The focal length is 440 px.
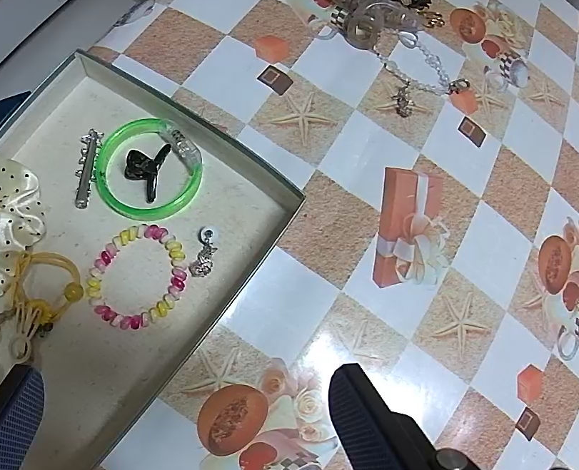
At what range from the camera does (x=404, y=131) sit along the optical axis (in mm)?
349

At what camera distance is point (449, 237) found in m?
0.331

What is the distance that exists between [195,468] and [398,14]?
0.406 m

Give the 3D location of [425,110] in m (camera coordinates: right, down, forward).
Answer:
(0.121, -0.106, 0.358)

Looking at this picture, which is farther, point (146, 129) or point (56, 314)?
point (146, 129)

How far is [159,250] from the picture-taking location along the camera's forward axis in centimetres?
29.1

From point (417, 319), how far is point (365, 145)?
5.41 inches

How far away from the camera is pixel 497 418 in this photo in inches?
11.81

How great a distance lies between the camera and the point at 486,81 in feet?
1.246

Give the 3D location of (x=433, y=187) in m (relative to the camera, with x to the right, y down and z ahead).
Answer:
(0.117, -0.038, 0.340)

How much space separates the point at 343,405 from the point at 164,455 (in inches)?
8.30

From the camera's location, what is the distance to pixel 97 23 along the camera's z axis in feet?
3.201

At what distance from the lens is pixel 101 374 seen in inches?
10.40

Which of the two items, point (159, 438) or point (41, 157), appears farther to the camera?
point (41, 157)

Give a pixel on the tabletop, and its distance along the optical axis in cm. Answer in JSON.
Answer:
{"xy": [447, 269], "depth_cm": 32.4}

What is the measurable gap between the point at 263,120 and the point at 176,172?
0.262 ft

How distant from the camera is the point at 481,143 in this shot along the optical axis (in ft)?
1.177

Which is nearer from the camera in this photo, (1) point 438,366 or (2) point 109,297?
(2) point 109,297
